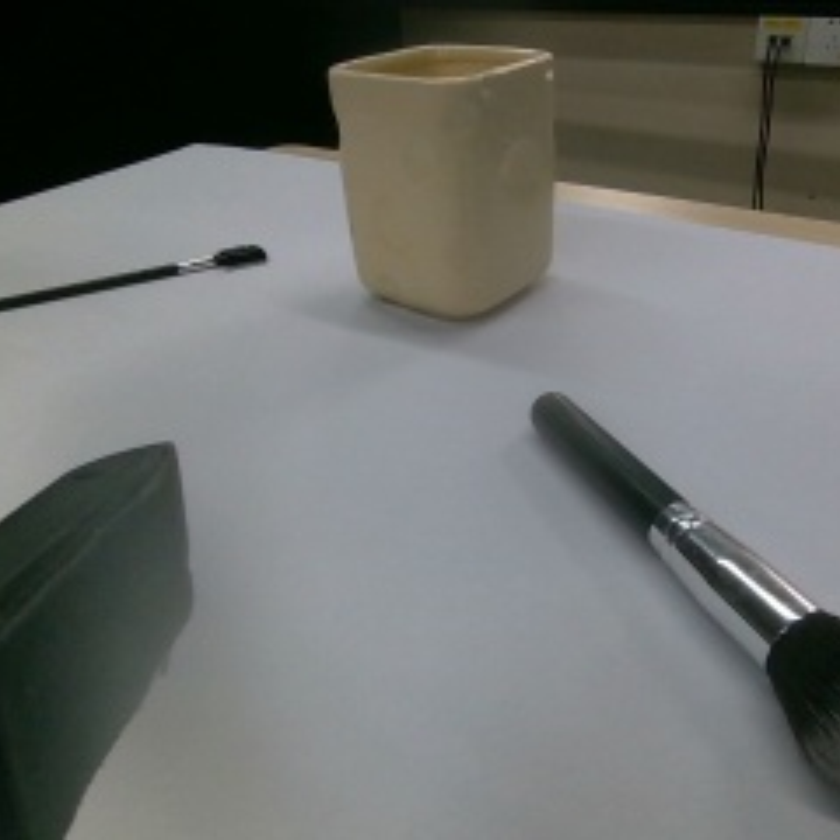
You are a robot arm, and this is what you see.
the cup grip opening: 9.5 cm
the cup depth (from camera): 30.2 cm
